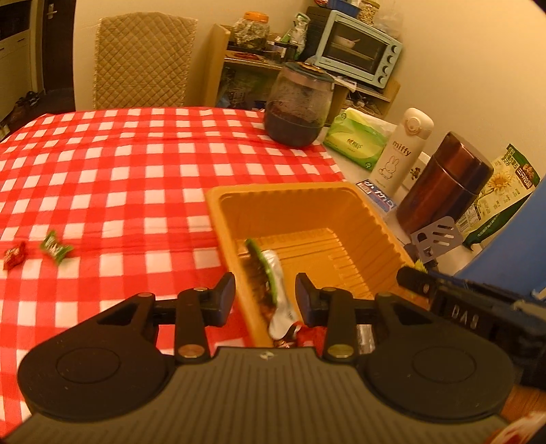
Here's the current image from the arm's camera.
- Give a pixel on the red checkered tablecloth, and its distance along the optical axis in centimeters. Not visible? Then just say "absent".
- (119,170), 33.5 centimetres
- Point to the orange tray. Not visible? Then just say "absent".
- (218,196)
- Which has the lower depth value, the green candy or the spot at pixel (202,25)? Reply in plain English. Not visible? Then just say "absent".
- That's the green candy.
